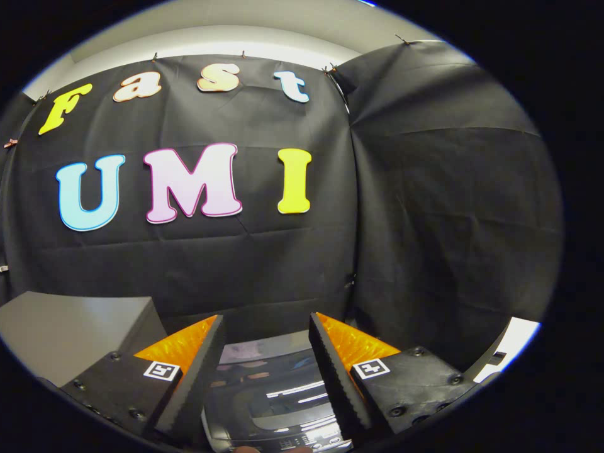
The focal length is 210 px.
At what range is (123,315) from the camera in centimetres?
18.5

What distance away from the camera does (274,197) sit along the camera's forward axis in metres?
0.816

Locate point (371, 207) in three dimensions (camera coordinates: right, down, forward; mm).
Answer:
(329, -101, 931)

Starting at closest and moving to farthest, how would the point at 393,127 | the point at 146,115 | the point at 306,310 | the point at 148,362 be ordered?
the point at 148,362
the point at 146,115
the point at 393,127
the point at 306,310

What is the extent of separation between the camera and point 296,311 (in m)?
0.901

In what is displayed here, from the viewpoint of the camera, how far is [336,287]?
99.5 cm

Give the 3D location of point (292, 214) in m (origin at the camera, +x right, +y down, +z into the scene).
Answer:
(-0.040, -0.056, 0.856)

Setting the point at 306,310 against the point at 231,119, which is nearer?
the point at 231,119

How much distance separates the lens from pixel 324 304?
974 mm

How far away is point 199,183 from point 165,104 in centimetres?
45.0

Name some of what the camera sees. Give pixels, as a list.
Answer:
- grey box [68, 333]

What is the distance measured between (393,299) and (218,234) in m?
0.842

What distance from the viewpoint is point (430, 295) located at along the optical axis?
2.303 feet

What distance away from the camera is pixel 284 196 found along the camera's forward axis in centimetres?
83.3

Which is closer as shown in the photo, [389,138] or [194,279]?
[194,279]

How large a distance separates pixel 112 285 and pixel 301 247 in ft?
2.671

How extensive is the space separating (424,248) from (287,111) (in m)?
0.905

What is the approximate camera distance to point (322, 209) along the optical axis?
922mm
